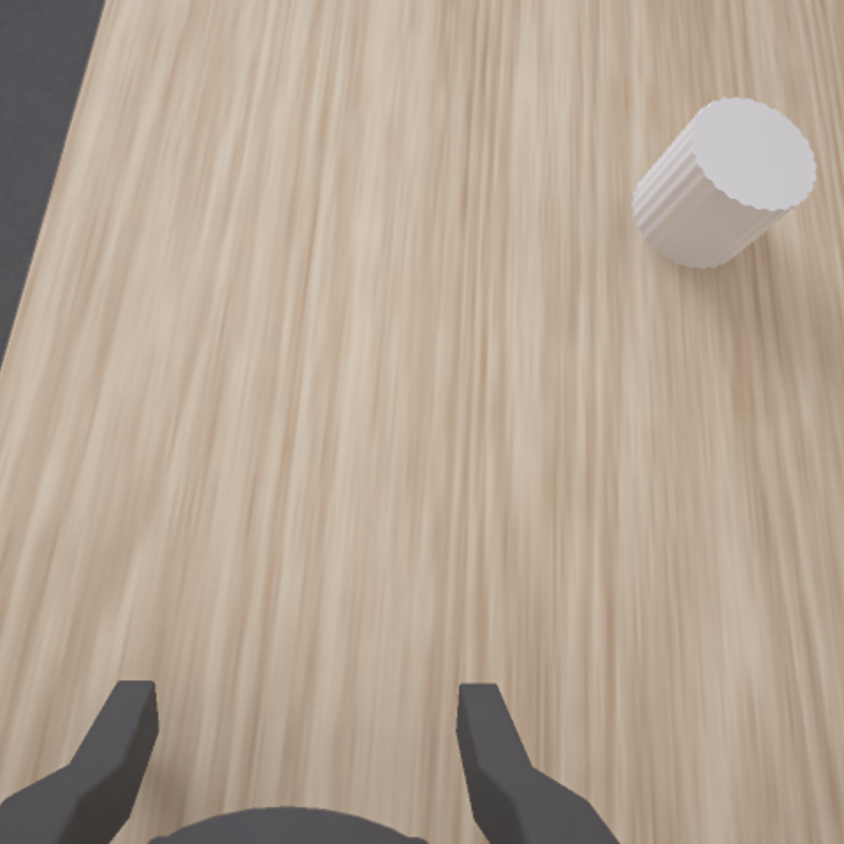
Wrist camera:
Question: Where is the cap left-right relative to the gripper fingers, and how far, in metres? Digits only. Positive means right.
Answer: 0.108

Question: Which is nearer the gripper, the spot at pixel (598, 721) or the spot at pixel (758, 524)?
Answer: spot at pixel (598, 721)

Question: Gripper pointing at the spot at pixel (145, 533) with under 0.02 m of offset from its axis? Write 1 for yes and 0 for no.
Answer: 0

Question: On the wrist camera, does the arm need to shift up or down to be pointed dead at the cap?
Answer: up

